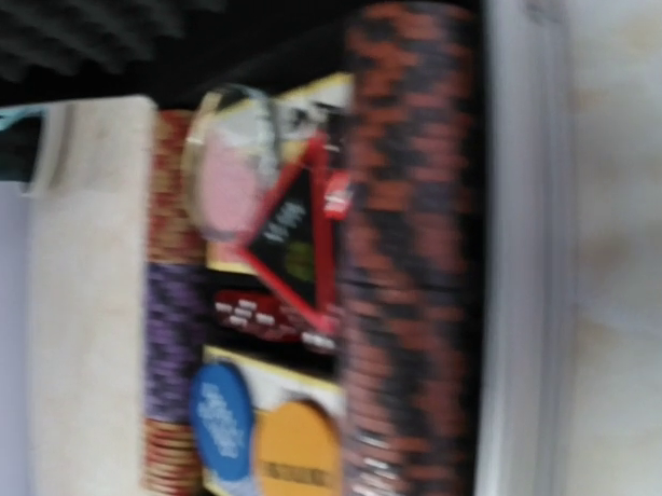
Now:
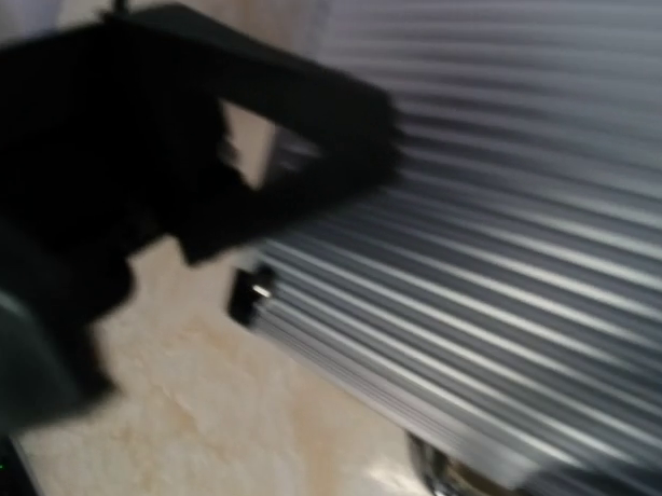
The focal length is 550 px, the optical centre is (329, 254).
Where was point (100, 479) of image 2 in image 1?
out of view
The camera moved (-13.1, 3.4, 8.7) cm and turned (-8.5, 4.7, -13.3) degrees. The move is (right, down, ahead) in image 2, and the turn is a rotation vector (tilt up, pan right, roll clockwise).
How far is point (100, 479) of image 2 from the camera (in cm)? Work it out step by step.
Match in image 1: out of view, so can't triangulate
Depth by eye ≈ 35.3 cm
